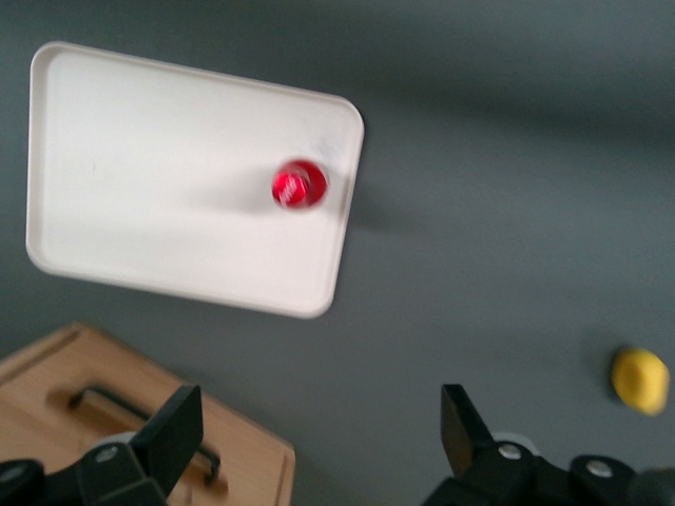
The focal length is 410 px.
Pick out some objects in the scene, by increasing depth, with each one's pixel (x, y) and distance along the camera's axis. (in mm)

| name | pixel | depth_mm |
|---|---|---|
| red bottle | [299, 183] | 313 |
| wooden drawer box | [38, 382] | 397 |
| white tray | [150, 175] | 483 |
| yellow lemon | [639, 377] | 514 |

